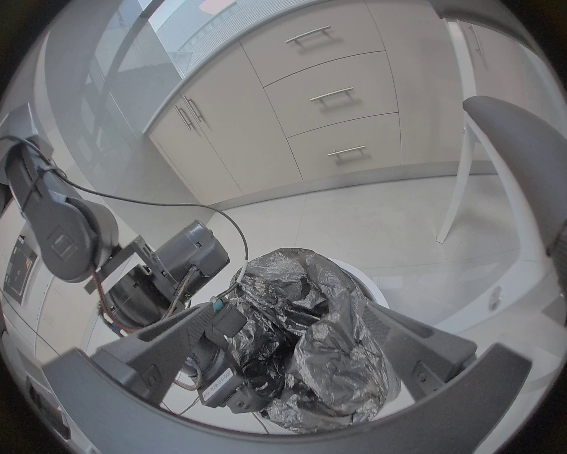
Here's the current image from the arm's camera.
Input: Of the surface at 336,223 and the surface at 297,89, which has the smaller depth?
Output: The surface at 297,89 is nearer the lens.
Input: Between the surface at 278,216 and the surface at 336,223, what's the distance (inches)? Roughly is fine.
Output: About 13 in.
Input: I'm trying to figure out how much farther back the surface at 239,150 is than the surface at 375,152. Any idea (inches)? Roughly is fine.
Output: It's 6 in deeper.
